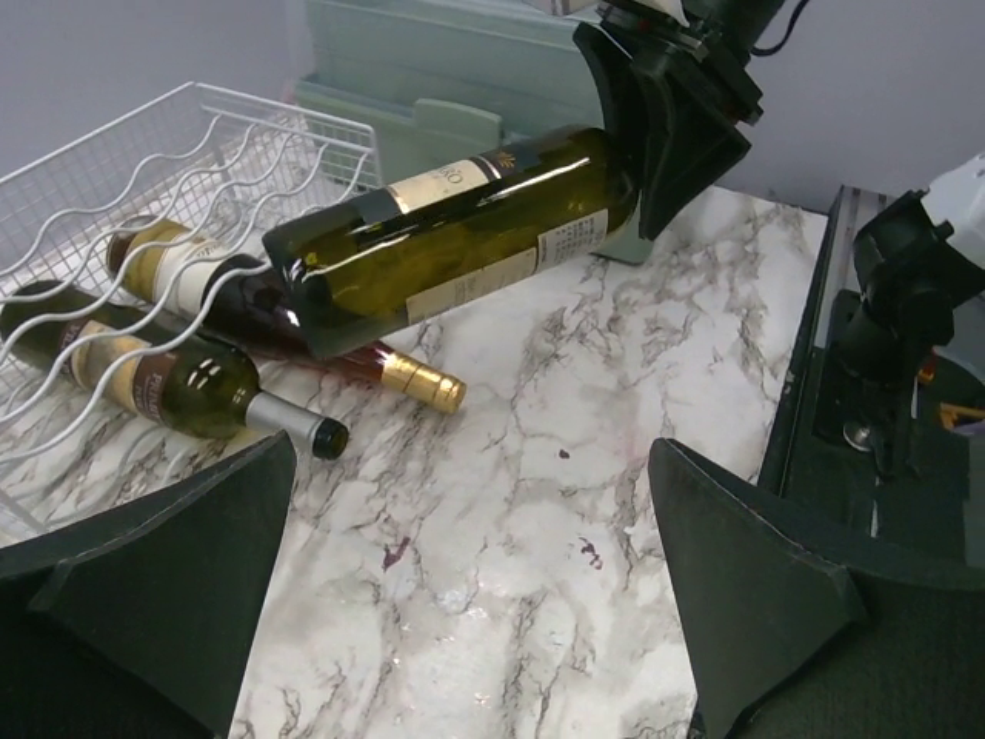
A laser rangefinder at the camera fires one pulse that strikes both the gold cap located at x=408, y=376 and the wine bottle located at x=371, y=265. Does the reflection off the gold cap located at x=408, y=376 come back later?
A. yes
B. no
A
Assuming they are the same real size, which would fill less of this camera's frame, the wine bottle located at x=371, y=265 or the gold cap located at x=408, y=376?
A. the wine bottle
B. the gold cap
B
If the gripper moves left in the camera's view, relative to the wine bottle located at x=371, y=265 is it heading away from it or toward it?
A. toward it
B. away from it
A
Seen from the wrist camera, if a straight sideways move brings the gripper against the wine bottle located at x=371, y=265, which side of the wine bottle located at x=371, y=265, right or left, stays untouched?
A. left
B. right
A
